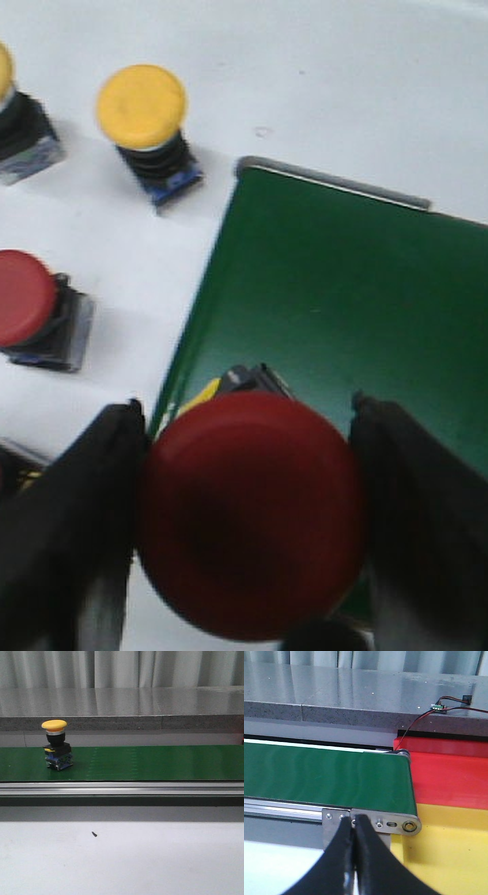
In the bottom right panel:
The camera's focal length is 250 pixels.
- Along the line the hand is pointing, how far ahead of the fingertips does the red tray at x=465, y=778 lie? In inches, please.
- 13.8 inches.
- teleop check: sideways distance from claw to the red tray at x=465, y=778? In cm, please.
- 21.4 centimetres right.
